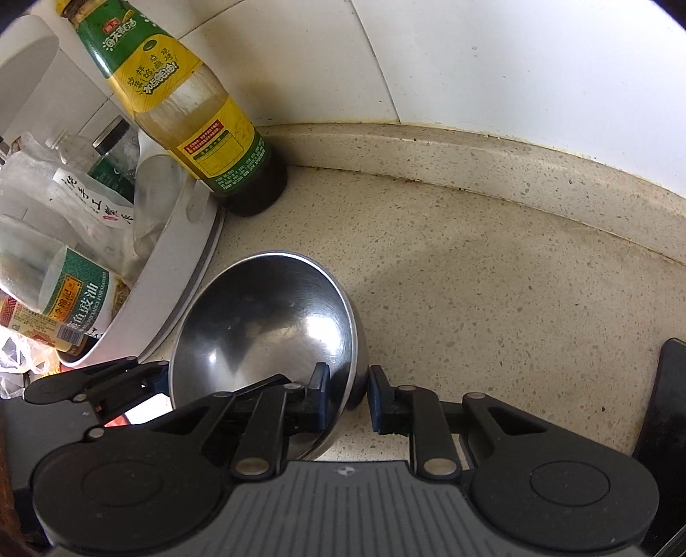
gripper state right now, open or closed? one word Closed
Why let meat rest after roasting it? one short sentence Resting helps the meat hold on to its juices when it's sliced.
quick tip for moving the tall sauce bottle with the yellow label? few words Grip firmly and keep it upright
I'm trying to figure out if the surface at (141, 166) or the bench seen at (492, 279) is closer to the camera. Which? Between the bench seen at (492, 279) and the surface at (141, 166), the nearer to the camera turns out to be the bench seen at (492, 279).
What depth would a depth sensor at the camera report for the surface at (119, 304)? The camera sees the surface at (119, 304) at a depth of 0.217 m.
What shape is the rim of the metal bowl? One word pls Round
